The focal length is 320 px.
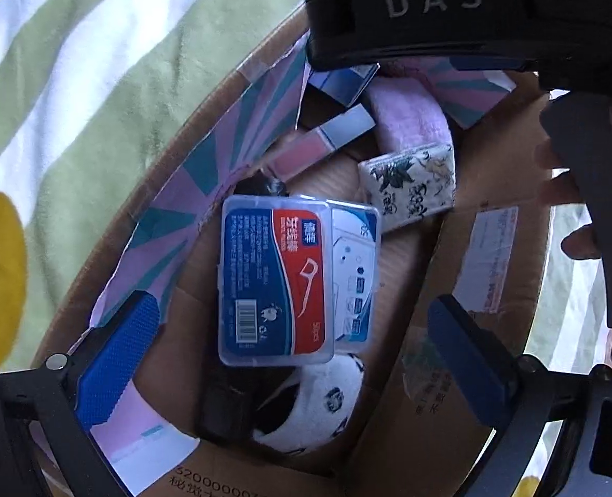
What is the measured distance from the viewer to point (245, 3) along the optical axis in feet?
0.655

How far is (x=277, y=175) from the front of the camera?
19.3 cm

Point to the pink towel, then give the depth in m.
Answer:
[408, 121], 0.196 m

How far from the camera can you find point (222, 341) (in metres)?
0.133

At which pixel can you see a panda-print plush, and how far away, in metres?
[320, 411], 0.151 metres

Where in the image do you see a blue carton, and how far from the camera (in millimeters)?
(341, 87), 189 millimeters

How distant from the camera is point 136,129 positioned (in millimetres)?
179

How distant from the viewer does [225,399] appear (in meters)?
0.151

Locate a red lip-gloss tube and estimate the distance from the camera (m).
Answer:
(320, 144), 0.193 m

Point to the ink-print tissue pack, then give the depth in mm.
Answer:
(408, 185), 186 mm

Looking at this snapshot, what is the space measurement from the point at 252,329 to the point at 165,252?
0.167 ft

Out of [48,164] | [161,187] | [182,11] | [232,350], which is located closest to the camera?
[161,187]

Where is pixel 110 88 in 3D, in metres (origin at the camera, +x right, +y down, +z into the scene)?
(-0.137, -0.107, 0.172)

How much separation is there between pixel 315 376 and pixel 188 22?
0.848 feet

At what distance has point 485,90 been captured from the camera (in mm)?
188

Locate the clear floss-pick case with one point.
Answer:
(276, 279)

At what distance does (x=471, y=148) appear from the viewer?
0.218 meters

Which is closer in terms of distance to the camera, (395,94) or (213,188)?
(213,188)

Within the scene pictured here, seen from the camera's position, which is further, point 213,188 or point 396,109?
point 396,109

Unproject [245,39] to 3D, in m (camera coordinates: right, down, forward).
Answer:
(-0.045, -0.155, 0.199)

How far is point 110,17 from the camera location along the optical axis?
16.4cm

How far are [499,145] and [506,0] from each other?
18.0 cm

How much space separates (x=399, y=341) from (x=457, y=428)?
9.1 cm
